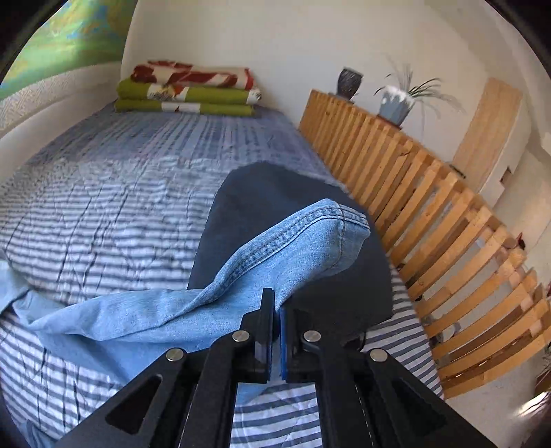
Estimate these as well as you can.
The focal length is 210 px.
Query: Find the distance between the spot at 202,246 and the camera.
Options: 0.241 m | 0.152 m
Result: 0.241 m
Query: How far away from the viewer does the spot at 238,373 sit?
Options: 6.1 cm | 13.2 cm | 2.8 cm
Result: 6.1 cm
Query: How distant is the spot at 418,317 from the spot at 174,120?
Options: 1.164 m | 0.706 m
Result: 1.164 m
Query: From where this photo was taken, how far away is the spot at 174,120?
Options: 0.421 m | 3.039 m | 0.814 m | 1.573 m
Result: 0.814 m
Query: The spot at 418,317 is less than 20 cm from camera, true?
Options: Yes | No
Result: No
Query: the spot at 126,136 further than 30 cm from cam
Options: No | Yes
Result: Yes
